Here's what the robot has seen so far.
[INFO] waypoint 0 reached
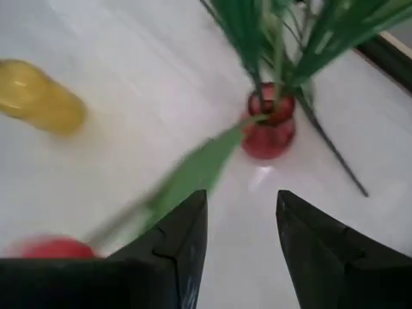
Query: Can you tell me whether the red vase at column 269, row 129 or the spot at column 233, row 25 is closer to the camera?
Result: spot at column 233, row 25
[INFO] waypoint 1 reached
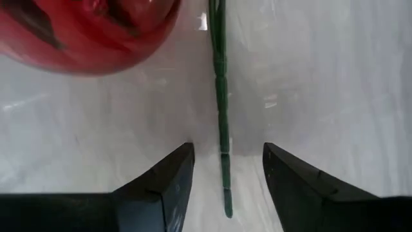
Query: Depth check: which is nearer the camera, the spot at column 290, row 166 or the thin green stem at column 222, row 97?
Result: spot at column 290, row 166
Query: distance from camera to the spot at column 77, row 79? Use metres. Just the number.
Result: 0.093
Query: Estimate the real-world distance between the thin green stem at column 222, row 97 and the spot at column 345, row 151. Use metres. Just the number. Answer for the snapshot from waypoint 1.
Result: 0.082
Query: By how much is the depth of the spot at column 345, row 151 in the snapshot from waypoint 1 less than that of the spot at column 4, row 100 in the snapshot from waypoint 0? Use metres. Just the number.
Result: 0.179
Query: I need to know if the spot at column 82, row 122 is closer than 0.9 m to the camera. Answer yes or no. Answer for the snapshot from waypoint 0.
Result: yes
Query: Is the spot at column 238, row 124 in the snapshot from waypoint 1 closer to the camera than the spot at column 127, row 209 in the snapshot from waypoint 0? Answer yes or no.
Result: yes
